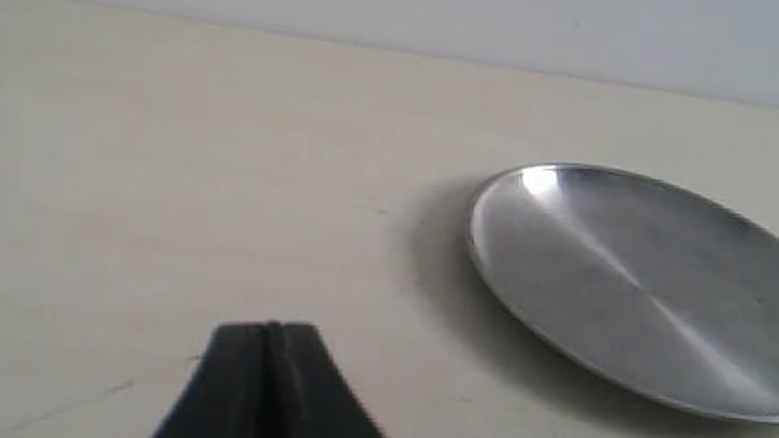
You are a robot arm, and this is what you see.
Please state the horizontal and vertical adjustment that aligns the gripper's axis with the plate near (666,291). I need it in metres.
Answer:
0.216 metres right and 0.167 metres down
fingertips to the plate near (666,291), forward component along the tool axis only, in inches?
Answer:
12.7 inches
